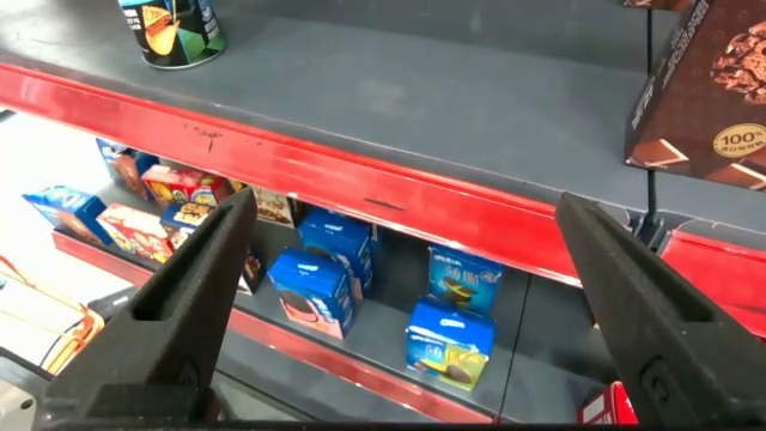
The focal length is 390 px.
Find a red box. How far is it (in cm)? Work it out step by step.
Location: (176, 184)
Edge pixels: (149, 186), (229, 186)
Size in the image = 229 - 149 = 80 px
Real size: about 13.5 cm
Distance from the camera = focal length * real size / size in the image = 390 * 13.5 / 80 = 65.8 cm
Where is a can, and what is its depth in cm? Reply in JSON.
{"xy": [174, 25], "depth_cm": 29.1}
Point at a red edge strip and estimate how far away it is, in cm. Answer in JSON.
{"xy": [400, 390], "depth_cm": 58.4}
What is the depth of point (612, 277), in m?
0.092
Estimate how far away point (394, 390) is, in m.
0.589
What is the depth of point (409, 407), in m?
0.601
